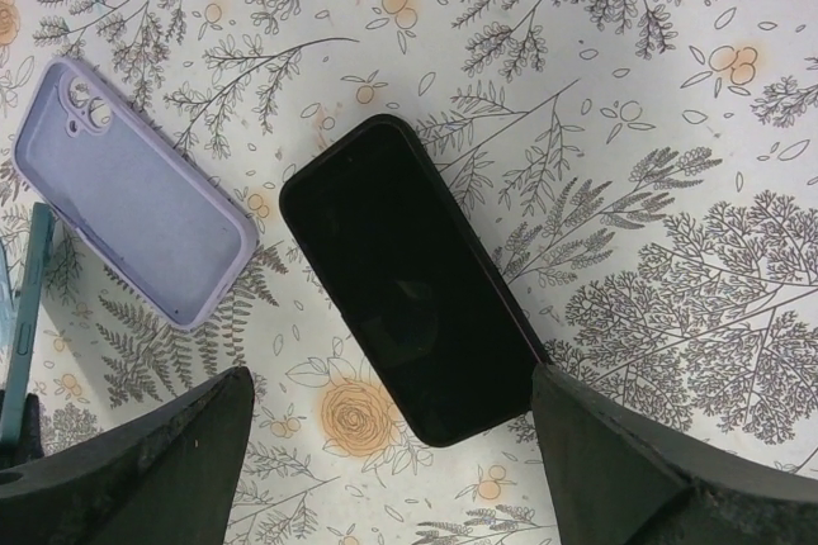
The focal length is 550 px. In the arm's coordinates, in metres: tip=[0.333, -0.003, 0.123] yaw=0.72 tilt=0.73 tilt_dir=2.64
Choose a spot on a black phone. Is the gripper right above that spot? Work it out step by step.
Black phone: pixel (386, 237)
Going straight down, the gripper lands at: (463, 305)
Offset right in the picture ≈ -0.036 m
Offset up in the picture ≈ 0.030 m
Picture right, in the arm's axes = (cos(yaw), sin(yaw)) = (cos(0.72), sin(0.72)) = (0.752, 0.659)
Picture up, in the arm's axes = (-sin(yaw), cos(yaw)) = (-0.659, 0.752)
Move = offset right × picture right + offset up × picture up = -0.036 × (0.752, 0.659) + 0.030 × (-0.659, 0.752) = (-0.047, -0.001) m
Target = tip + move = (0.333, -0.003) + (-0.047, -0.001) = (0.286, -0.004) m
Length of the move = √((-0.047)² + (-0.001)²) = 0.047 m
Lined up (within 0.02 m)? 0.047 ≥ 0.02, so no
